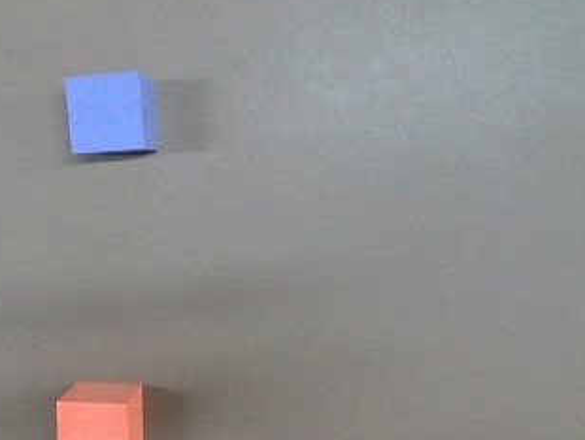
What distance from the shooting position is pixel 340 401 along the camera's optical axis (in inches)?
25.50

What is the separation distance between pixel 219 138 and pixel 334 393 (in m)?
0.246

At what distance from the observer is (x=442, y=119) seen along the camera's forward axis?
0.629 meters

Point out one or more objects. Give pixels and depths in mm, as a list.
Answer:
- purple block [108, 112]: 575 mm
- orange block [100, 425]: 593 mm

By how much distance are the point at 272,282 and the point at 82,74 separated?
0.245 meters

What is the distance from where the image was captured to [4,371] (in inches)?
25.66

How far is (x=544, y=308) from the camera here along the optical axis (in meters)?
0.638

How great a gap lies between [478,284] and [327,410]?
0.561ft

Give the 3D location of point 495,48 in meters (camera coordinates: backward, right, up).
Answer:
(-0.623, 0.162, 0.138)

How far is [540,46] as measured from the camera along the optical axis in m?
0.623

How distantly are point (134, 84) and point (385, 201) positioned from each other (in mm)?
230

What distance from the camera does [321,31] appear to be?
625mm

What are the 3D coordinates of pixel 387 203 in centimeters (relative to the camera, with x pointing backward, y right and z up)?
(-63.4, 7.9, 1.3)

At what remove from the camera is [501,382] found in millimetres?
644

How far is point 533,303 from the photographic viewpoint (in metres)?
0.638
